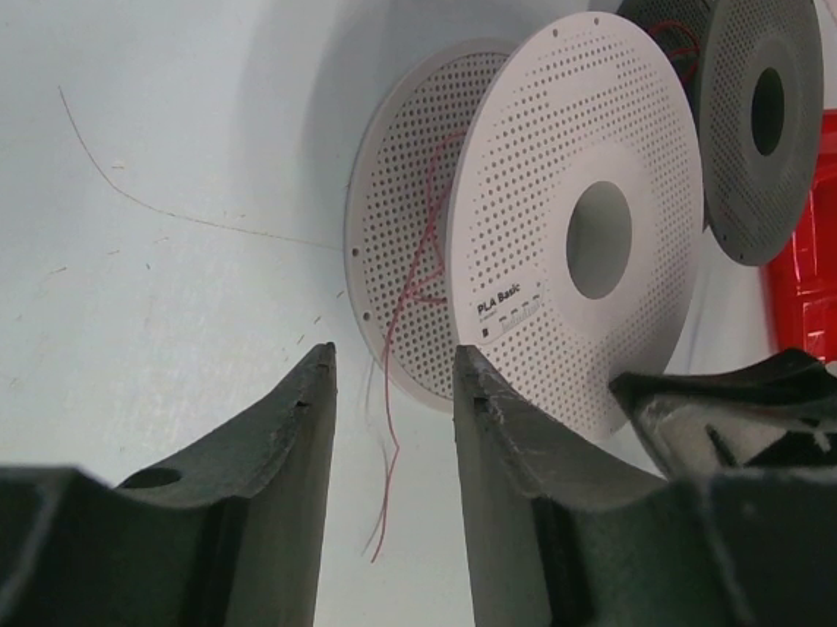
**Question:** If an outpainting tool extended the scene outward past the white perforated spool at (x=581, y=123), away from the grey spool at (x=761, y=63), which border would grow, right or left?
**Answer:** Left

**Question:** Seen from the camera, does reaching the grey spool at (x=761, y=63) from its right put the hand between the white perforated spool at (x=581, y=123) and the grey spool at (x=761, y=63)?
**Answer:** No

